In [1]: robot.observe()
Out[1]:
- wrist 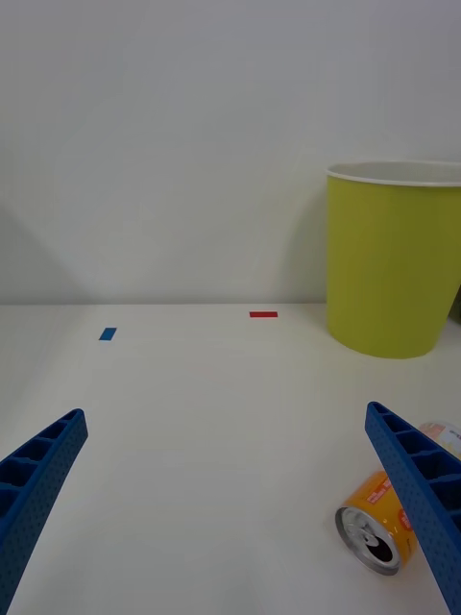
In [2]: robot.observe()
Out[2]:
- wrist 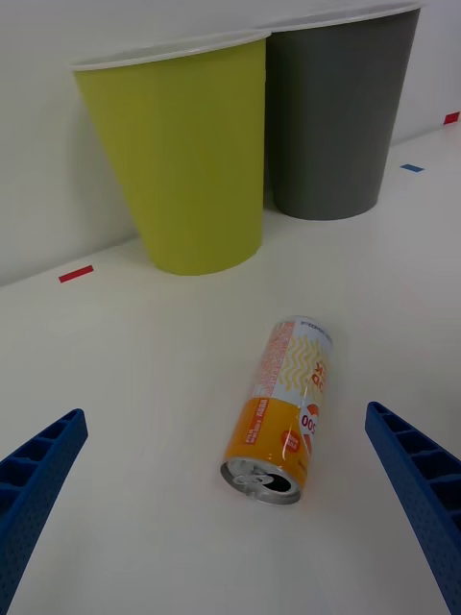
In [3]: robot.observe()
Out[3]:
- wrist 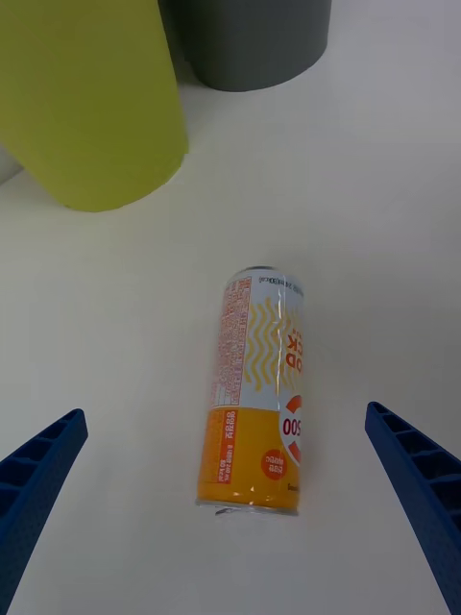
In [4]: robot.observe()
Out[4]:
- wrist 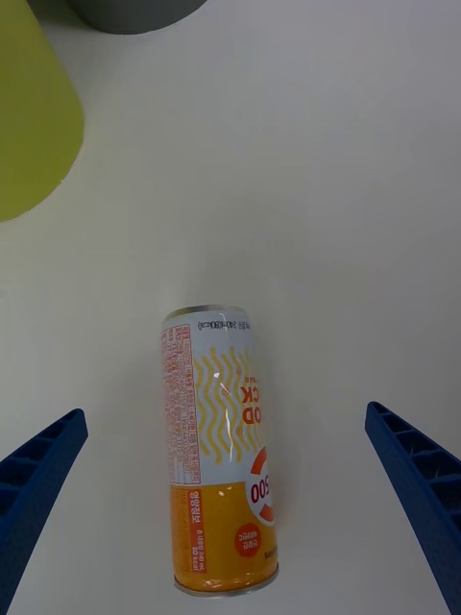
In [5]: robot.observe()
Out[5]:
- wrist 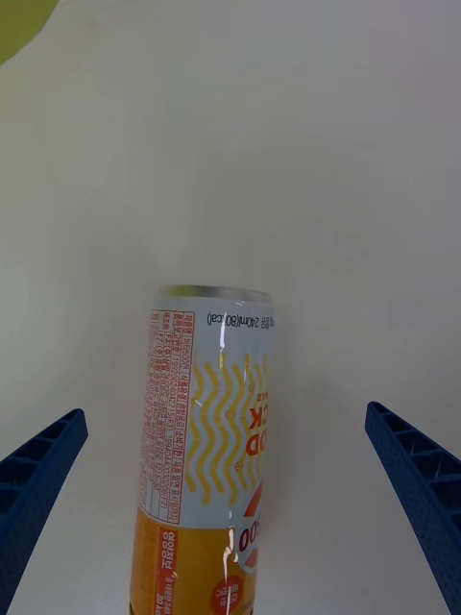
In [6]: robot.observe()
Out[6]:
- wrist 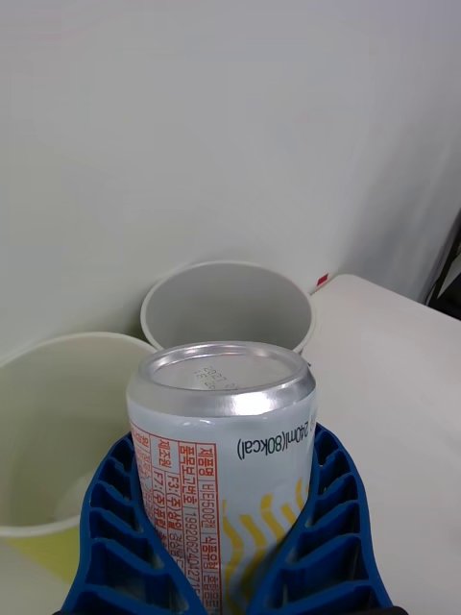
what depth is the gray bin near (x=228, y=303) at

In camera coordinates, the gray bin near (x=228, y=303) has a depth of 55 cm.

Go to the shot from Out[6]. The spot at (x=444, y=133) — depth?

The spot at (x=444, y=133) is at a depth of 89 cm.

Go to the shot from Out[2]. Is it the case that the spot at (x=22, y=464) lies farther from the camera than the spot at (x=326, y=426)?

no

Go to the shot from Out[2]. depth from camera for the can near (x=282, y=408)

From the lens, the can near (x=282, y=408) is about 24 cm away.

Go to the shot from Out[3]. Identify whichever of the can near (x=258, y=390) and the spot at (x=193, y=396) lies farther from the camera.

As for the can near (x=258, y=390) and the spot at (x=193, y=396), the farther away is the spot at (x=193, y=396).

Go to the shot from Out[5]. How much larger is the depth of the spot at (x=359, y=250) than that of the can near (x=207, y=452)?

Compared with the can near (x=207, y=452), the spot at (x=359, y=250) is farther from the lens by 4 cm.

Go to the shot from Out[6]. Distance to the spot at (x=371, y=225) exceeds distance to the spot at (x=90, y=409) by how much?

How much farther the spot at (x=371, y=225) is than the spot at (x=90, y=409) from the camera: 40 cm.

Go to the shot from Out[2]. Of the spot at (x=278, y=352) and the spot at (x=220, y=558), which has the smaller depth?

Comparing the spot at (x=278, y=352) and the spot at (x=220, y=558), the smaller distance from the camera belongs to the spot at (x=220, y=558).

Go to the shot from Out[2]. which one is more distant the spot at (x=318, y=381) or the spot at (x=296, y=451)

Of the spot at (x=318, y=381) and the spot at (x=296, y=451), the one with the larger depth is the spot at (x=318, y=381).

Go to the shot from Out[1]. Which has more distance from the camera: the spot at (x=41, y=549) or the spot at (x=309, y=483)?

From the camera's viewpoint, the farther of the spot at (x=309, y=483) and the spot at (x=41, y=549) is the spot at (x=309, y=483).

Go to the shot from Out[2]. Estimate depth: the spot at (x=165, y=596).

The spot at (x=165, y=596) sits 21 cm from the camera.

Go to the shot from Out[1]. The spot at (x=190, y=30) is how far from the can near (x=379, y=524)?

The actual distance between the can near (x=379, y=524) and the spot at (x=190, y=30) is close to 58 cm.

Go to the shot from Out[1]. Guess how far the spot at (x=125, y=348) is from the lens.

The camera sees the spot at (x=125, y=348) at a depth of 54 cm.

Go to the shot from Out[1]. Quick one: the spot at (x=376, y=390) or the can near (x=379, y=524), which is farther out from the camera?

Out of the can near (x=379, y=524) and the spot at (x=376, y=390), the one further from the camera is the spot at (x=376, y=390).

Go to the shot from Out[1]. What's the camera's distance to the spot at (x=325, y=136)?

The spot at (x=325, y=136) sits 55 cm from the camera.

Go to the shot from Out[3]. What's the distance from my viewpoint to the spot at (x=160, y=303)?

The spot at (x=160, y=303) is at a depth of 30 cm.

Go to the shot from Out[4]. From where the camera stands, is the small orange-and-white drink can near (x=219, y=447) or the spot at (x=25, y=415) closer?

Between the small orange-and-white drink can near (x=219, y=447) and the spot at (x=25, y=415), the lens is nearest to the small orange-and-white drink can near (x=219, y=447).

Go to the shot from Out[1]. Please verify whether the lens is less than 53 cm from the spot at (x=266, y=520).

yes

